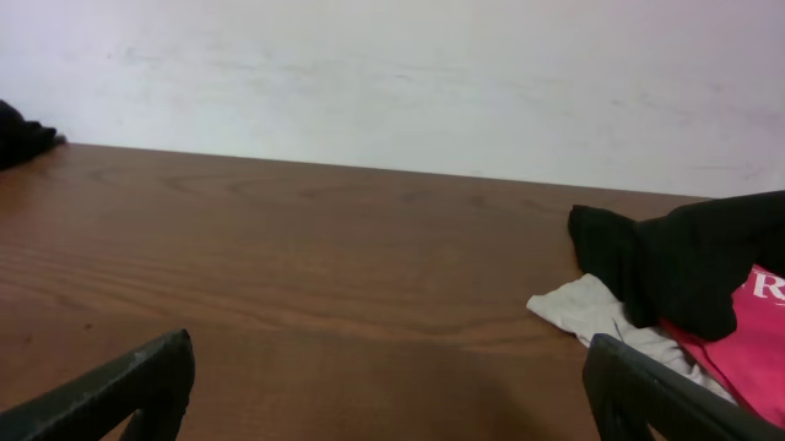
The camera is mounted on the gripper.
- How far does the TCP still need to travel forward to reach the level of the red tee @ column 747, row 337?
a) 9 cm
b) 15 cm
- b)
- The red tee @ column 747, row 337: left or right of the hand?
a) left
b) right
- b)
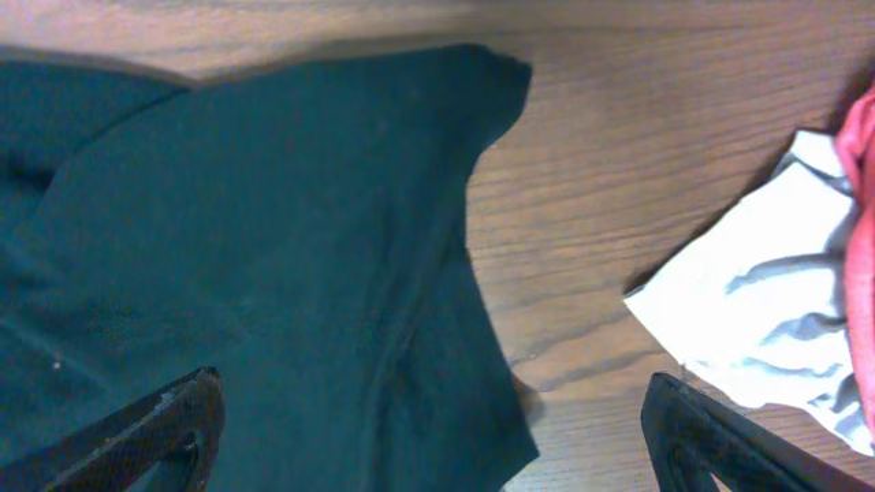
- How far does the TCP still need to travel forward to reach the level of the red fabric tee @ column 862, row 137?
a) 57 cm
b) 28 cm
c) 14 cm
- c)
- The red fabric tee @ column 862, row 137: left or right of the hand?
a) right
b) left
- a)
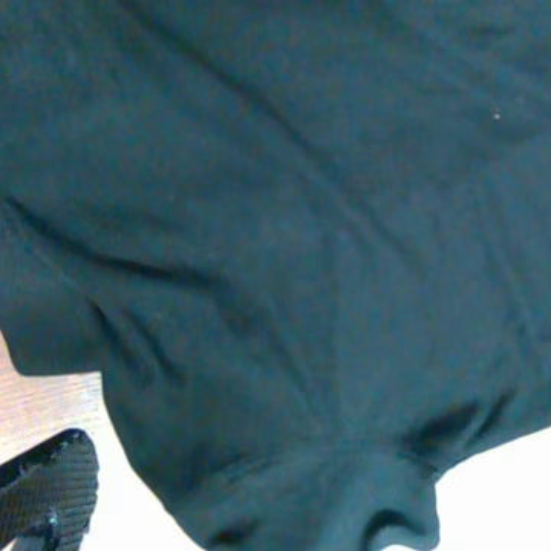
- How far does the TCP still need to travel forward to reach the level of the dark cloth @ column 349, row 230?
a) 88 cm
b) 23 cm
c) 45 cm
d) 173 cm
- b)
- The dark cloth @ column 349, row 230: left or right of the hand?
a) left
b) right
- b)
